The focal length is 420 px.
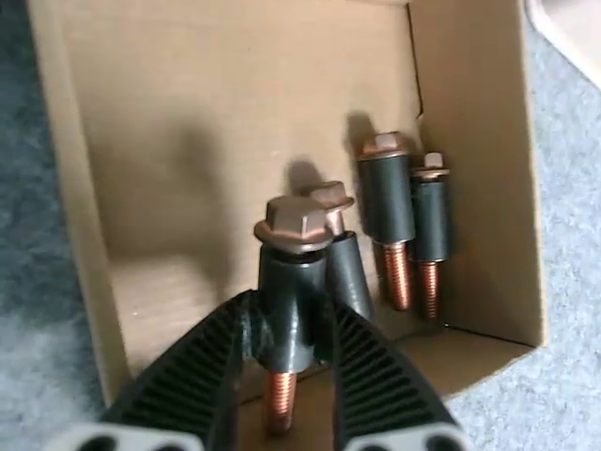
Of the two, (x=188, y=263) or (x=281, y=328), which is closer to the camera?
(x=281, y=328)

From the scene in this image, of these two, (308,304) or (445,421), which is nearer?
(445,421)

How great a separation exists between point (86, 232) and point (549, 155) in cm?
27.5

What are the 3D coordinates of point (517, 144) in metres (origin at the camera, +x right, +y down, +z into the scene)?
(0.078, -0.031, 0.161)

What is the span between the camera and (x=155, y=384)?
3.40 inches

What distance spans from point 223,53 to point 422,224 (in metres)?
0.11

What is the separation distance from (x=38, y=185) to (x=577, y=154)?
12.41 inches

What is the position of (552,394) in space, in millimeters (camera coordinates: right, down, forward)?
(153, 107, 269)

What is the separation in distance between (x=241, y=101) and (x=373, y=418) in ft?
0.39

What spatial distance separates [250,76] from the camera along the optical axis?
160 mm

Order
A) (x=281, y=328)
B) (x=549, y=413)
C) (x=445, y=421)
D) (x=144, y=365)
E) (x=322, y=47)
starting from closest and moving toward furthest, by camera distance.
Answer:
(x=445, y=421), (x=281, y=328), (x=144, y=365), (x=322, y=47), (x=549, y=413)

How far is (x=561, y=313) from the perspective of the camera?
10.97 inches

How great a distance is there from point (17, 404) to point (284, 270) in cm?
8.6

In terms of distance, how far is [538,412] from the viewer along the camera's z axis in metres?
0.26

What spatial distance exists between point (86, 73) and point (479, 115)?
0.14 meters

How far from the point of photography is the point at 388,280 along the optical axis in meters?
0.19

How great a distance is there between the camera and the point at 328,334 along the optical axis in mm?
112

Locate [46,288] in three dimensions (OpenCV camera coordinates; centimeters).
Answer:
(-7.7, 1.8, 12.3)

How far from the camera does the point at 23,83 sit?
0.400 feet

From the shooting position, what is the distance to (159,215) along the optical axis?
0.462 feet

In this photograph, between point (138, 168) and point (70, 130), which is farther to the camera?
point (138, 168)

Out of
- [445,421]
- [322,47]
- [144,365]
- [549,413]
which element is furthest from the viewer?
[549,413]

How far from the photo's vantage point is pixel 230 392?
0.302 feet
